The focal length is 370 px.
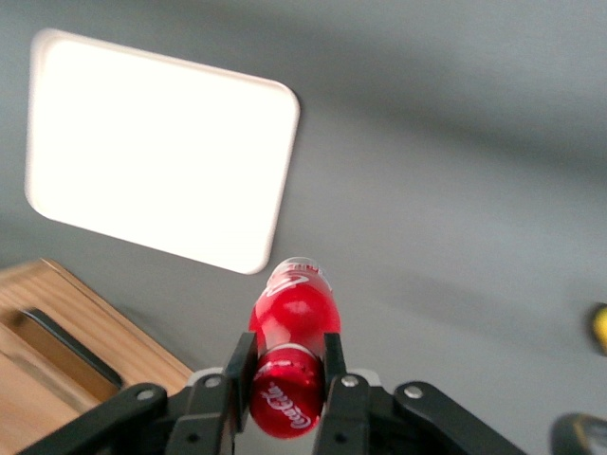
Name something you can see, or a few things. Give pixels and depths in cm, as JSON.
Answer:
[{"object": "tray", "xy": [153, 153], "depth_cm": 50.9}]

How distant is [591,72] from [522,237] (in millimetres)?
206

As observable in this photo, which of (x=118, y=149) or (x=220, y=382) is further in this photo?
(x=118, y=149)

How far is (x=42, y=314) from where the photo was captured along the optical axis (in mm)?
466

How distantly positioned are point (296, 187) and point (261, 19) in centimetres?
21.5

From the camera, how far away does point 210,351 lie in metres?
0.561

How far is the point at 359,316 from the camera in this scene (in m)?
0.518

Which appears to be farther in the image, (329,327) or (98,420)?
(329,327)

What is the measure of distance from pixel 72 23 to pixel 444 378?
2.336 ft

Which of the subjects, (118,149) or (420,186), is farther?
(118,149)

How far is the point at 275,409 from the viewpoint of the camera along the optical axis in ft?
0.410

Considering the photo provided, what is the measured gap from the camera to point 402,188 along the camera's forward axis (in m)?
0.475

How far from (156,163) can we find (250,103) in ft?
0.524

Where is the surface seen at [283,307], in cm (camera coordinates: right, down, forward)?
(-1.1, 3.7, 17.0)

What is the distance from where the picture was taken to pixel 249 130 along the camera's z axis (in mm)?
485

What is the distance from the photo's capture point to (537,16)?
416 mm

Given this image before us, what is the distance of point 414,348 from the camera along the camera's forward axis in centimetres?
51.8

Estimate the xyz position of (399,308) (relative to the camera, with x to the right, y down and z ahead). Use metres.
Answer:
(0.128, 0.112, 0.509)
